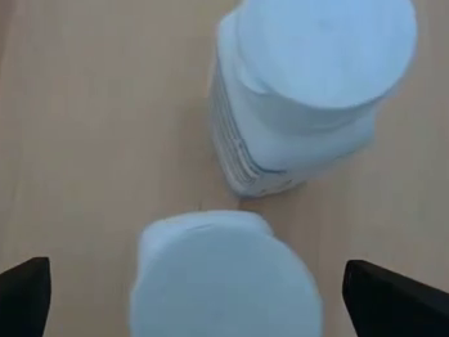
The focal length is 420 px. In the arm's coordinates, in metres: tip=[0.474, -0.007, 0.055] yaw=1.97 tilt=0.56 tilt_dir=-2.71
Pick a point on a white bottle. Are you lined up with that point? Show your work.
White bottle: pixel (225, 317)
Spot straight below the gripper: (207, 282)
Gap right in the picture ~ 0.002 m
Gap up in the picture ~ -0.008 m
Picture right, in the arm's axes = (cos(yaw), sin(yaw)) = (cos(1.97), sin(1.97)) = (-0.389, 0.921)
Picture up, in the arm's axes = (-sin(yaw), cos(yaw)) = (-0.921, -0.389)
Move = gap right * picture right + gap up * picture up = 0.002 * (-0.389, 0.921) + (-0.008) * (-0.921, -0.389) = (0.007, 0.005) m
Target = tip + move = (0.474, -0.007) + (0.007, 0.005) = (0.481, -0.002) m
Distance to move = sqrt(0.007**2 + 0.005**2) = 0.009 m
Lined up (within 0.02 m)? 0.009 < 0.02, so yes
